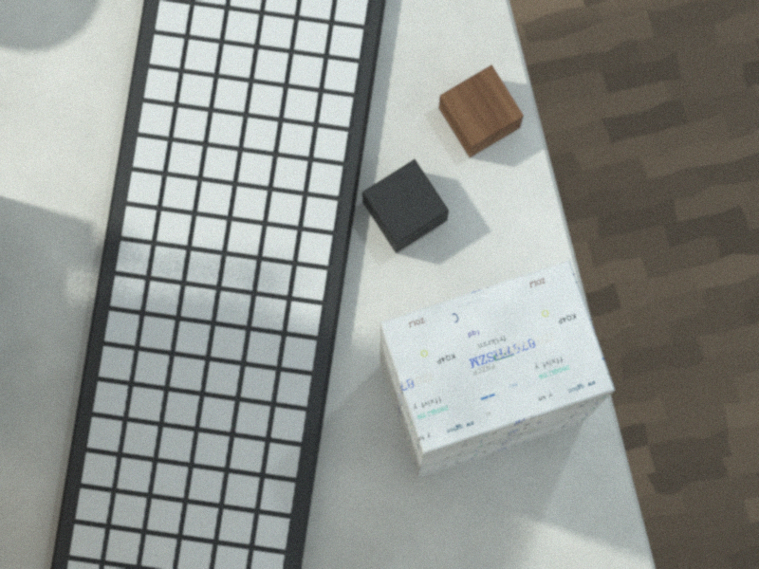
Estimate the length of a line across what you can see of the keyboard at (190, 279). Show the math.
Actual size ~ 13.0 cm
Opposite edges: (100, 266), (340, 302)
Size in the image = sqrt((340 - 100)**2 + (302 - 266)**2) = 243 px
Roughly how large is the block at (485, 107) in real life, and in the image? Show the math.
Actual size ~ 3.6 cm
Opposite edges: (451, 128), (509, 93)
Size in the image = sqrt((509 - 451)**2 + (128 - 93)**2) = 68 px
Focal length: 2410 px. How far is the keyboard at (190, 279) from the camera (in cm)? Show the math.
Distance = focal length * actual size / size in the image = 2410 * 13.0 / 243 = 128.9 cm
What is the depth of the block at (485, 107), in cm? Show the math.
Distance = focal length * actual size / size in the image = 2410 * 3.6 / 68 = 127.6 cm
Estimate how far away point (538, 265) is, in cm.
129.8
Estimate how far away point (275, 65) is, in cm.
129.6
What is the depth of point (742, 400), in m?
2.020
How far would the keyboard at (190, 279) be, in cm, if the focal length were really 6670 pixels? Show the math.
Distance = focal length * actual size / size in the image = 6670 * 13.0 / 243 = 356.8 cm
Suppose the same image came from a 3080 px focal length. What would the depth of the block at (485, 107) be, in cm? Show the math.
Distance = focal length * actual size / size in the image = 3080 * 3.6 / 68 = 163.1 cm
